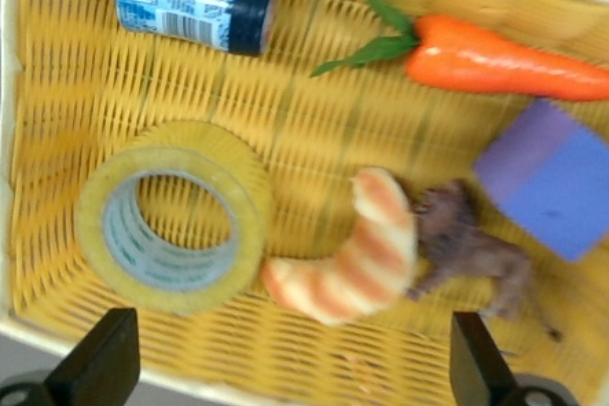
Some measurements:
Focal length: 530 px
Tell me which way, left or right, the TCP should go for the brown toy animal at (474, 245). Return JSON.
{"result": "right"}
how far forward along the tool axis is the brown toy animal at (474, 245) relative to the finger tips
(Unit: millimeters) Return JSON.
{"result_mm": 170}
